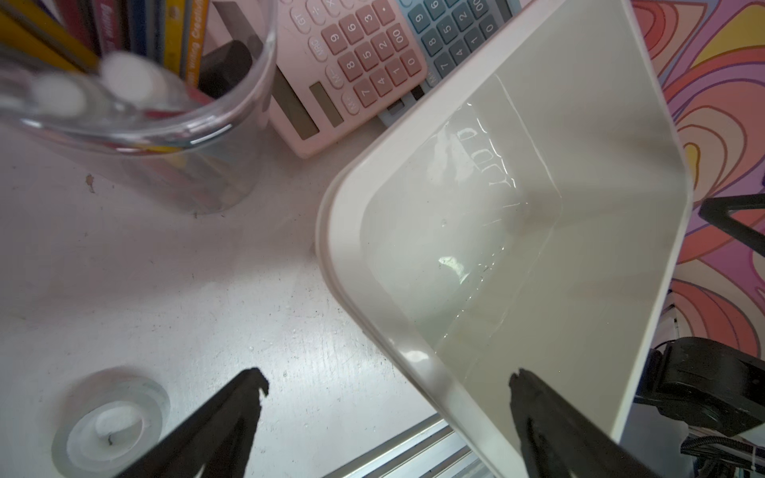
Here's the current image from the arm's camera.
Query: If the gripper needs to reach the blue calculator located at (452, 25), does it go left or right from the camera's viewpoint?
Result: right
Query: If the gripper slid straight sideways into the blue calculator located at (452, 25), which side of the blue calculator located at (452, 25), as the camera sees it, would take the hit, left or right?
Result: left
